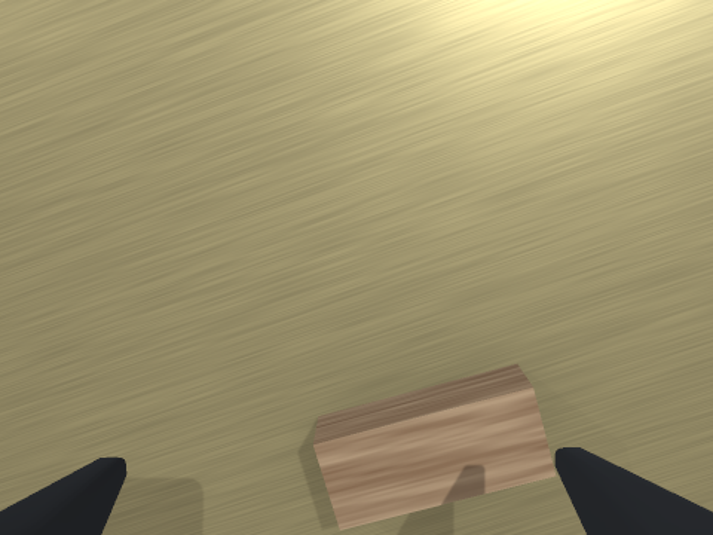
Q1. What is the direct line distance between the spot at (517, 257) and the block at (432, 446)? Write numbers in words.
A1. Seven centimetres

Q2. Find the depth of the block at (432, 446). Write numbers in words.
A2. Twenty-two centimetres

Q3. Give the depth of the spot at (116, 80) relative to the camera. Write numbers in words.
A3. Twenty-two centimetres

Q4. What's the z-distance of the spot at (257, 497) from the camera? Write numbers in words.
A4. Twenty-four centimetres

